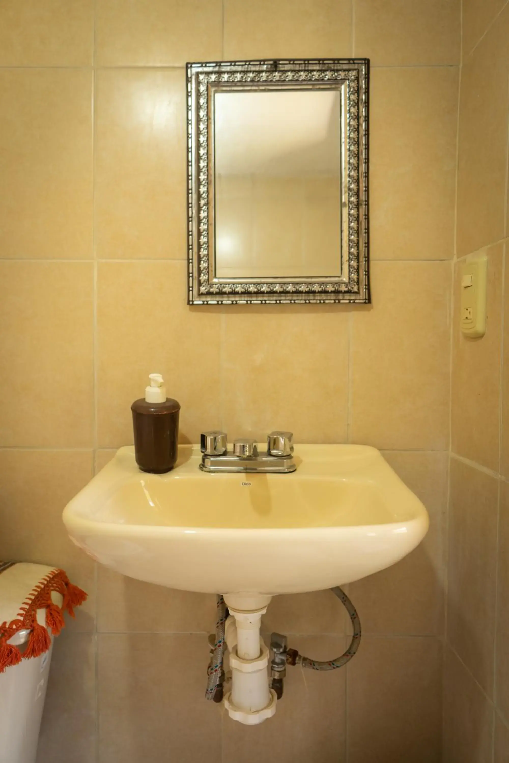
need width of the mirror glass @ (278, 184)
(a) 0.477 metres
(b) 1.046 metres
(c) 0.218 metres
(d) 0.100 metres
(c)

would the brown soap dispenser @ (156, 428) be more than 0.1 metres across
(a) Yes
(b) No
(b)

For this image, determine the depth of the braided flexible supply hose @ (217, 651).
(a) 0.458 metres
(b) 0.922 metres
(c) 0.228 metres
(b)

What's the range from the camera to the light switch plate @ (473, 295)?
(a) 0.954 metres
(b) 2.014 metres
(a)

